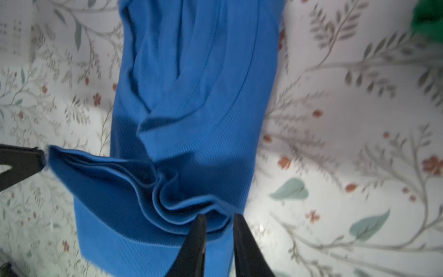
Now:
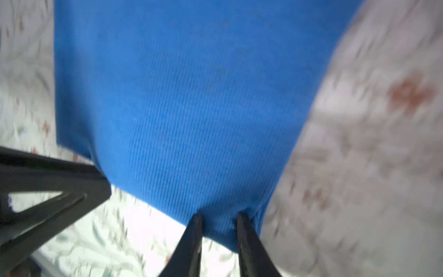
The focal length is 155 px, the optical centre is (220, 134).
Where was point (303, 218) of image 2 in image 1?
out of view
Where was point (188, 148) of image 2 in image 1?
out of view
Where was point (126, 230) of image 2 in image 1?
out of view
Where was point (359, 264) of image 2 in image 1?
out of view
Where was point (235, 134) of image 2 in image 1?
out of view
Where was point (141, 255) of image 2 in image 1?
out of view
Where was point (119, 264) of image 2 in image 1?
out of view
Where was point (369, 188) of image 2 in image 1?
out of view
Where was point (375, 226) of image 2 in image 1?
out of view
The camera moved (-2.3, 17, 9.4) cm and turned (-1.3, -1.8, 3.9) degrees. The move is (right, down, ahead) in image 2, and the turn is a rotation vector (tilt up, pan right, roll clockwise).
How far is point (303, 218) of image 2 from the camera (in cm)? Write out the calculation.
In image 1: out of view, so can't triangulate
Depth by eye ~ 8.5 cm
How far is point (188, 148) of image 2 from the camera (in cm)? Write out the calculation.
In image 1: out of view, so can't triangulate
Depth by eye ~ 9.6 cm
